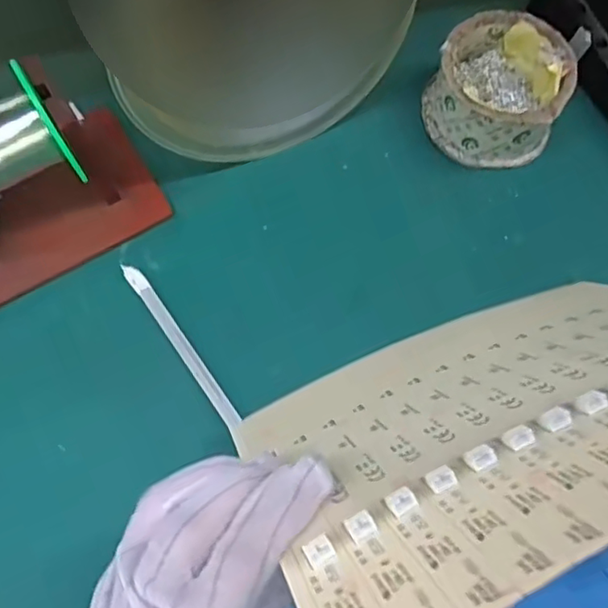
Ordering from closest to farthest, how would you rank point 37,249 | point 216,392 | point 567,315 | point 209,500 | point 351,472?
point 209,500
point 351,472
point 567,315
point 216,392
point 37,249

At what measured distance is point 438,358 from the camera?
0.971ft

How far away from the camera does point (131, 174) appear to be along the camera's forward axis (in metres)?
0.392

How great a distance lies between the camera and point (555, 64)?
1.216 ft

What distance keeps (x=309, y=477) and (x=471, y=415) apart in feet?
0.227

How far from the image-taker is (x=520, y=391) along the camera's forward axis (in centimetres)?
23.2

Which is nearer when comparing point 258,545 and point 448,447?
point 258,545

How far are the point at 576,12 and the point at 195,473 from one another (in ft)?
1.329

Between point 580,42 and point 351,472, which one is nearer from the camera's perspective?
point 351,472

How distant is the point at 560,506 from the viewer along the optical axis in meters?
0.160

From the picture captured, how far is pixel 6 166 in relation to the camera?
0.323 meters

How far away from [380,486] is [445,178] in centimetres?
25.0

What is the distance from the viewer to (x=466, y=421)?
225mm

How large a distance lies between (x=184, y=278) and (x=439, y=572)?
0.262 meters

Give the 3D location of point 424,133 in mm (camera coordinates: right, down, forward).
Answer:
(85, -118, 406)

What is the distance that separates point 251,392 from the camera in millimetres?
353

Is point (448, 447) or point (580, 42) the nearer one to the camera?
point (448, 447)

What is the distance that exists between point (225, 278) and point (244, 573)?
0.726 ft

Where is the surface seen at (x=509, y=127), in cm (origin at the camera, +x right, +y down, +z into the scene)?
(12.9, -10.9, 36.2)

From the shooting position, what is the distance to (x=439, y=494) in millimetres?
187

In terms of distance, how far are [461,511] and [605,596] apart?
0.964ft

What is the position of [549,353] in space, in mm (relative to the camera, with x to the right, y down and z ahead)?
(111, 22, 258)

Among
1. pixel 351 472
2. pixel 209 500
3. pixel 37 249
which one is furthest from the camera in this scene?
pixel 37 249
